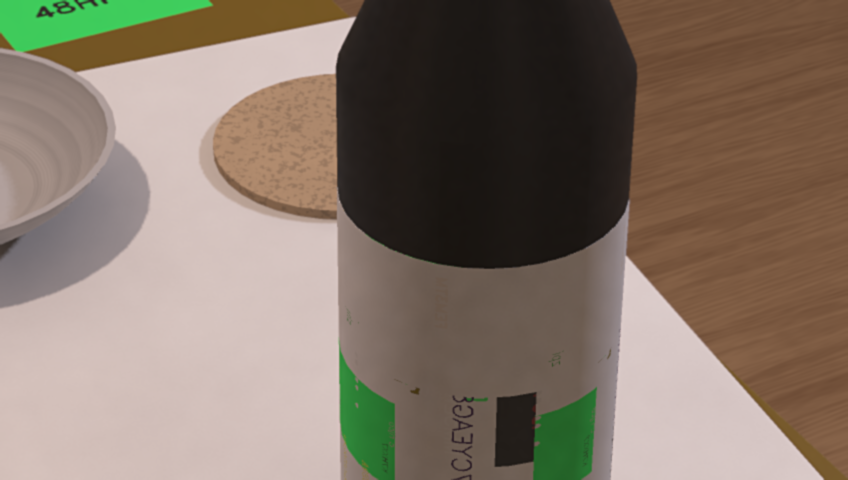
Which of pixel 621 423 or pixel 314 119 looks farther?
pixel 314 119

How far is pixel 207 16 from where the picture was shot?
101.9 cm

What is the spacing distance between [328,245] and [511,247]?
284mm

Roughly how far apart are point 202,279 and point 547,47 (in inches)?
11.98

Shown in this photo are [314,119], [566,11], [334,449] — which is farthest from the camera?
[314,119]

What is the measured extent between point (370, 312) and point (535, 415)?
0.166ft

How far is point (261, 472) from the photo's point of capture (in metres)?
0.77

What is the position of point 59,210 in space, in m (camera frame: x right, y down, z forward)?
(-0.128, -0.010, 0.853)

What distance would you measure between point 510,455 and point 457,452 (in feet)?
0.05

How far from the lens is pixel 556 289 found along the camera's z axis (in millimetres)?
609

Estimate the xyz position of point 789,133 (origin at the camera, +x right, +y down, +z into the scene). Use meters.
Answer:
(0.340, -0.099, 2.258)

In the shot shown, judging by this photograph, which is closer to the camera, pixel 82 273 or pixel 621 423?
pixel 621 423

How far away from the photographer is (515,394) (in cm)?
62.3

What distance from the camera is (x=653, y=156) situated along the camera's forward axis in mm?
2222

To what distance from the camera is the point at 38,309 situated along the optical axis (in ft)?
2.76

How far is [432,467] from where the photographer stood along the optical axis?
2.092ft

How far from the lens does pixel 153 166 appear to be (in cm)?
91.8

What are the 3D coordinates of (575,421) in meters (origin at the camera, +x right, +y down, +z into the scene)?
(0.040, 0.048, 0.638)

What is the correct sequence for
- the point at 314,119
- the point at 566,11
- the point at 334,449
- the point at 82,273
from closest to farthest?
the point at 566,11 < the point at 334,449 < the point at 82,273 < the point at 314,119

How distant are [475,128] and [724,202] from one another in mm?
1600

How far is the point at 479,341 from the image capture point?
2.008 ft

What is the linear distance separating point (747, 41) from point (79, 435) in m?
1.70
